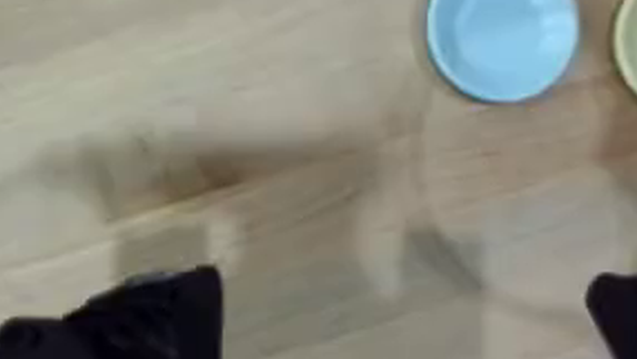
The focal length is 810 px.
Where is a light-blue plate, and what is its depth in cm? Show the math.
Location: (502, 30)
Opposite edges: (428, 25), (577, 25)
Size in pixels = 577 - 428 = 149 px
True size ≈ 7.8 cm
Depth = focal length * true size / size in pixels = 810 * 7.8 / 149 = 42.4 cm
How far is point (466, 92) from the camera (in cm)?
41.7
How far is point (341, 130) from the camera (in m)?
0.423
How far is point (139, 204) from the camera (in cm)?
41.7
